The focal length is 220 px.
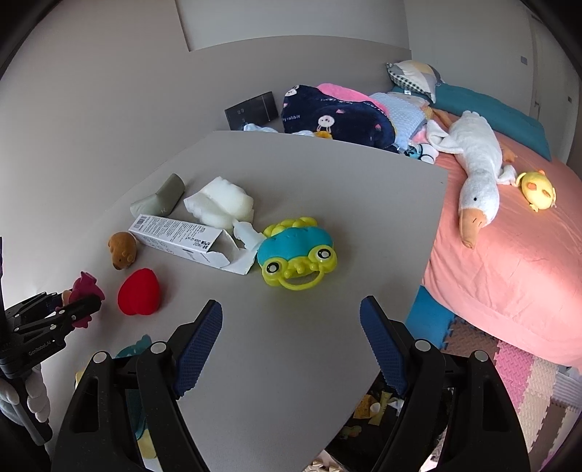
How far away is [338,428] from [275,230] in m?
0.146

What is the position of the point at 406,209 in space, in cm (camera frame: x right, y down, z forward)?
(11.1, -3.3, 19.3)

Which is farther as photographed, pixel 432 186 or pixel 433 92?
pixel 433 92

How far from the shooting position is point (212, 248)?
17.2 cm

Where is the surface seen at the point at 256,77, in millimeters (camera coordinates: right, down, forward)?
(-95, -456, 480)

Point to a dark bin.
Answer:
(371,407)

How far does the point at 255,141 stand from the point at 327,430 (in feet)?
1.322

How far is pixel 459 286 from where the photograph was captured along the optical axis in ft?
2.009

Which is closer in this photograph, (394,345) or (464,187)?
(394,345)

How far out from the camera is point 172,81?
1.066 ft

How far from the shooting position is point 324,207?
212mm

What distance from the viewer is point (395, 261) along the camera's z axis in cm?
16.0

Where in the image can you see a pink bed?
(509, 254)

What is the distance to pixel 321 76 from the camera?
0.676 meters

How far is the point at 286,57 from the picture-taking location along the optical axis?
0.511 meters

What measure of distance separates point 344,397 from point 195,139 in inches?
21.07

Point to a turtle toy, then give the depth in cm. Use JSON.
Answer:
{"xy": [297, 252], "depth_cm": 14.7}

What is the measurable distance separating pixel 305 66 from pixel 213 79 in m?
0.375

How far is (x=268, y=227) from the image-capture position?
189mm

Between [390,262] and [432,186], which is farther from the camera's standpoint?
[432,186]
